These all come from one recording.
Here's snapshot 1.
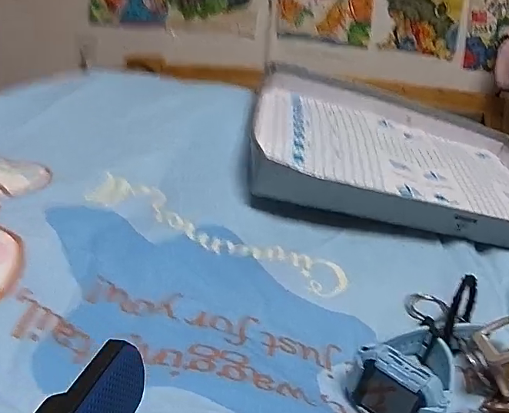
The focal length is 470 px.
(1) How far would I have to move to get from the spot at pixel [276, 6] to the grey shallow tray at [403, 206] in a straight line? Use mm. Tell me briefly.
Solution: Just about 1011 mm.
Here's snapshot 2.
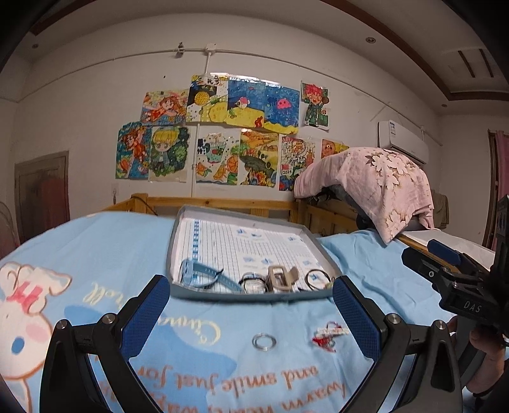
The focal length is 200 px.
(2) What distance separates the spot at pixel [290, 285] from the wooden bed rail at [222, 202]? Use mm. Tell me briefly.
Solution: Best guess: 929 mm.
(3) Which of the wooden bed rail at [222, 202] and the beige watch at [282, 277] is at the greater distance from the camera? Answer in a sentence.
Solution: The wooden bed rail is deeper.
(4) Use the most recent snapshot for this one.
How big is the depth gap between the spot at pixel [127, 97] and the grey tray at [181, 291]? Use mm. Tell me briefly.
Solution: Around 649 mm, I think.
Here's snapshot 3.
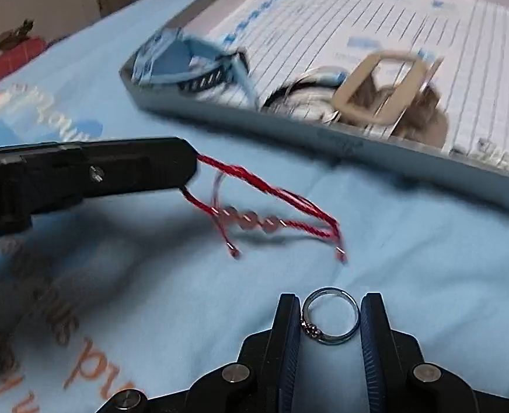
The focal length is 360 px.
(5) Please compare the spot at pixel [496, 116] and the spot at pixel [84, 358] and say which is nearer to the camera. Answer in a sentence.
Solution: The spot at pixel [84, 358] is closer to the camera.
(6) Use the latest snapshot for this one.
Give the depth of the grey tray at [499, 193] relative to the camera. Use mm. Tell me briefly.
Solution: About 134 mm.
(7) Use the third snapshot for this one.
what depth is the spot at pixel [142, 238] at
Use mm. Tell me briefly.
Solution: Close to 175 mm.
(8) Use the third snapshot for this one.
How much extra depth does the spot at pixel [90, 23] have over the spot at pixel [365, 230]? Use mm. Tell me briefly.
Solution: 1884 mm farther.
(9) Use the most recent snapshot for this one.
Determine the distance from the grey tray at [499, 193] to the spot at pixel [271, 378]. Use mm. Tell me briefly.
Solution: Around 128 mm, point to point.
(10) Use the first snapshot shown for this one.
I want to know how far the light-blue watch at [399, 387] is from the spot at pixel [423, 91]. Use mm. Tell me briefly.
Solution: About 1184 mm.
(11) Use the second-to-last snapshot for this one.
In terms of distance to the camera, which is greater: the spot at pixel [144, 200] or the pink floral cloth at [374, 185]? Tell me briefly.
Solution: Looks like the spot at pixel [144, 200].
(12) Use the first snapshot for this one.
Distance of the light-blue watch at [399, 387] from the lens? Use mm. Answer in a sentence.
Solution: It's about 207 mm away.
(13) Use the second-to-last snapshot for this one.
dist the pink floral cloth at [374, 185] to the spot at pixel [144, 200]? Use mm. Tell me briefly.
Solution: Approximately 1187 mm.
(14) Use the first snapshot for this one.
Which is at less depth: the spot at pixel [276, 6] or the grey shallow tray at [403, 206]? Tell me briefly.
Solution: Looks like the grey shallow tray at [403, 206].
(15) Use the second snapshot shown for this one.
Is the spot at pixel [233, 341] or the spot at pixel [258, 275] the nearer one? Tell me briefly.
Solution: The spot at pixel [233, 341], I think.
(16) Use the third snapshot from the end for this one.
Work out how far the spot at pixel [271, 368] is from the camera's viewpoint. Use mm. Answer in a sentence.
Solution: The camera is 226 mm from the spot at pixel [271, 368].
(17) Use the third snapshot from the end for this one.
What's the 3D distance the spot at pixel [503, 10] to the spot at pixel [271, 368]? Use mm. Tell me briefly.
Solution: About 1339 mm apart.
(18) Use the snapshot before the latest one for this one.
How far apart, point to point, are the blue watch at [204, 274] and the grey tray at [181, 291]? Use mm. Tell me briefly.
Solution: Approximately 57 mm.
